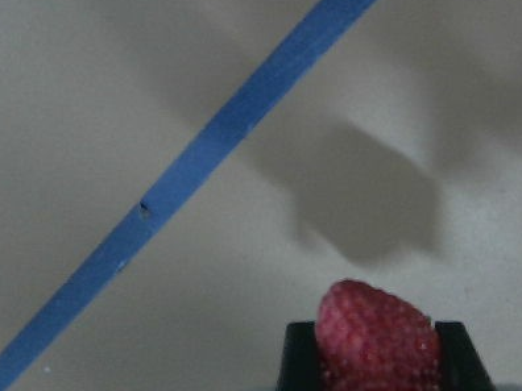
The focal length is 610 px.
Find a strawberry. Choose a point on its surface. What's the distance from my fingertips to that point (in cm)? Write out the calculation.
Where the fingertips would meet: pixel (375, 360), depth ≈ 16.0 cm
Strawberry: pixel (377, 342), depth ≈ 13.7 cm
Forward = object depth − fingertip depth = 13.7 − 16.0 = -2.3 cm
Right of the fingertips ≈ -0.1 cm
Down from the fingertips ≈ -1.2 cm
Straight-line distance = √(forward² + right² + down²) = √((-2.3)² + (-0.1)² + (-1.2)²) = 2.6 cm
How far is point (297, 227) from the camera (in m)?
0.173
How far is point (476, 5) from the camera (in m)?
0.146
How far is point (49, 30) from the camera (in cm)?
15.7
